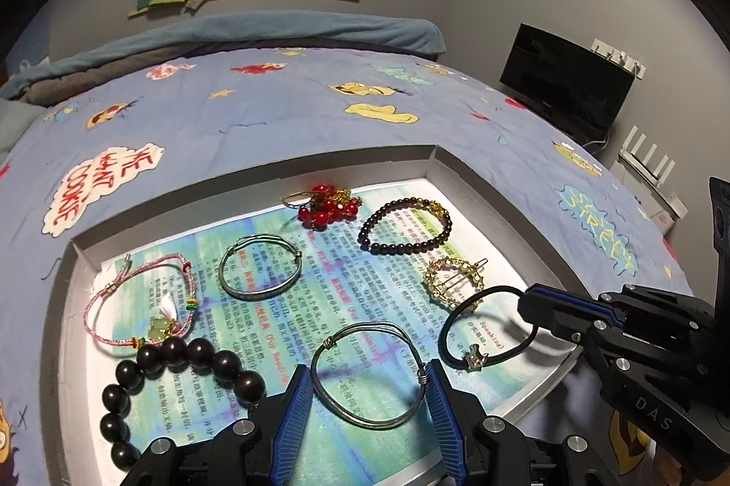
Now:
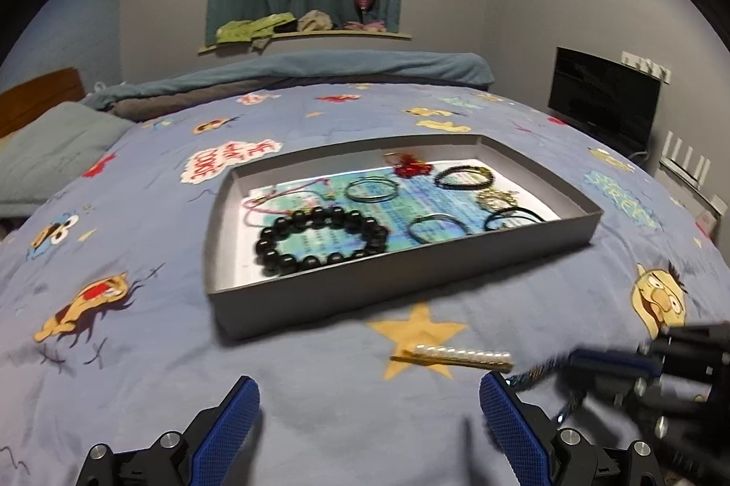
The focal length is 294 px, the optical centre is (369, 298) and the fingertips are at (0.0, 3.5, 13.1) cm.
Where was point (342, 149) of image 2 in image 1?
[225, 184]
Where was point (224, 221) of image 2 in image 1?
[64, 353]
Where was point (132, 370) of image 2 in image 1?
out of view
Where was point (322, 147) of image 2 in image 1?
[196, 184]
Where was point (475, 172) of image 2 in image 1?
[424, 209]
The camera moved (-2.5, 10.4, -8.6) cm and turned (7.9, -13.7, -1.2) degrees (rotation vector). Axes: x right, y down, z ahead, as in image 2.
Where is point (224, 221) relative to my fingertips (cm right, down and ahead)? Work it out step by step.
In image 1: (64, 353)
Lens distortion: too large to triangulate
Estimated depth ≈ 20.2 cm
Right of the camera ≈ -11.2 cm
Down from the camera ≈ -5.9 cm
Offset = (right, down, depth) - fingertips = (-11.2, -5.9, 20.2) - (0.0, 3.5, 13.1) = (-11.2, -9.4, 7.1) cm
Between the fingers? no
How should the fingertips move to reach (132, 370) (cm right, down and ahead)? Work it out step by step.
In image 1: out of view, so can't triangulate
Estimated depth ≈ 11.9 cm
Right of the camera ≈ -13.1 cm
Down from the camera ≈ 4.0 cm
Offset = (right, down, depth) - fingertips = (-13.1, 4.0, 11.9) - (0.0, 3.5, 13.1) = (-13.1, 0.5, -1.2) cm
Between the fingers? no
